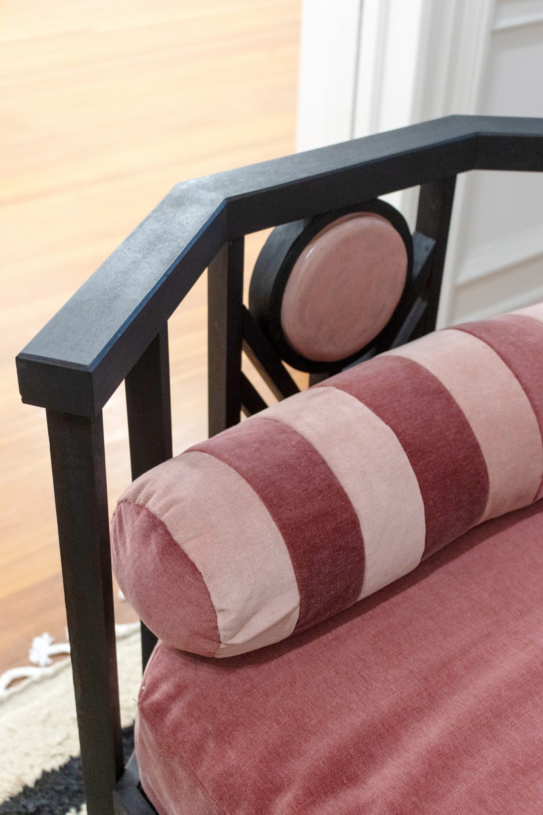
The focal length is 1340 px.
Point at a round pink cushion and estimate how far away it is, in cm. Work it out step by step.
Position in the image: (344, 288)
Edge pixels: (304, 356), (385, 219)
Size in the image = √((385 − 304)² + (356 − 219)²) = 159 px
True size ≈ 15.5 cm
Distance from the camera = focal length × true size ÷ size in the image = 1340 × 15.5 ÷ 159 = 130.6 cm
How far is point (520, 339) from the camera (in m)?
1.228
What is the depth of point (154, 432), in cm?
116.0
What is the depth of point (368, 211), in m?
1.298
